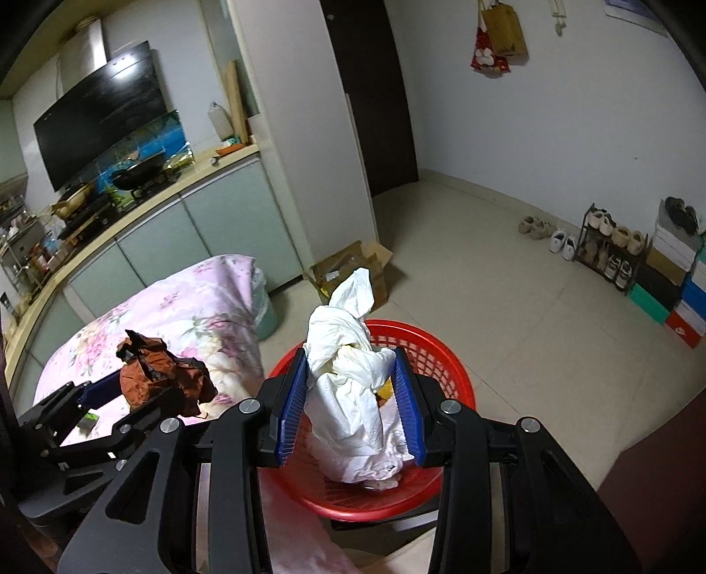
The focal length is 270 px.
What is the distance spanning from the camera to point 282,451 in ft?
0.211

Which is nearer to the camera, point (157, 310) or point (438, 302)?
point (157, 310)

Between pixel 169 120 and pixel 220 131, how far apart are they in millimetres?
347

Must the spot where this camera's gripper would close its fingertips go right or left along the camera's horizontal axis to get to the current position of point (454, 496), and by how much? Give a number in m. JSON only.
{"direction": "right", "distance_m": 0.022}

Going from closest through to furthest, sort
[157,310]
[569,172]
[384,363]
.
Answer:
[384,363] → [157,310] → [569,172]

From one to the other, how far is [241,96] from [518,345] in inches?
58.63

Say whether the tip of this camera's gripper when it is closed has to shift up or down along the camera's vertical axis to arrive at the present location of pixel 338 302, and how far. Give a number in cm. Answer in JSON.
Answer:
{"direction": "up", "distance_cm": 3.1}

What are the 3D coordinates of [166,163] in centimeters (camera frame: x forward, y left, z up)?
(112.4, 101.2, 69.6)

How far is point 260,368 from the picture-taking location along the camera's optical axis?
341 millimetres

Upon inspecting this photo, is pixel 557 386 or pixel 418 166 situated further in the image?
pixel 418 166

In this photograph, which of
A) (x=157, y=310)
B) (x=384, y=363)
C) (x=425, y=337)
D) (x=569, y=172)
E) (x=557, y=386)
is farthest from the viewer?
(x=569, y=172)

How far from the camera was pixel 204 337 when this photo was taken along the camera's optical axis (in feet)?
1.011

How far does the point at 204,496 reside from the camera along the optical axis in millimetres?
138

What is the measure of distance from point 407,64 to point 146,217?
2.029 m

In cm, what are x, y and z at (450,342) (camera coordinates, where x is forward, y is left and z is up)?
(99.1, -38.9, -20.5)

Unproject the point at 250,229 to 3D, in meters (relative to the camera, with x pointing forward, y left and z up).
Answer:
(1.167, 0.456, 0.278)

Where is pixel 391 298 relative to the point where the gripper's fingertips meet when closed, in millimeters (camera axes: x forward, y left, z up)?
(1107, -188, -3)

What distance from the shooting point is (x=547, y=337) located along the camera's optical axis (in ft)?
2.877

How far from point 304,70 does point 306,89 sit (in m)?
0.075

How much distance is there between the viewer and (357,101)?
1.628 meters

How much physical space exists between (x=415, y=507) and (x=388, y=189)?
2.266 m

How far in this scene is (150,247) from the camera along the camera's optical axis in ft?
3.067

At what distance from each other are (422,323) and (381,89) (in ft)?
5.736

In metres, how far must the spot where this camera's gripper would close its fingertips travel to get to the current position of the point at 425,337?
0.153

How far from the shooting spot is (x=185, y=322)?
337 mm

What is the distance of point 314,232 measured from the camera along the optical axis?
1.048 m
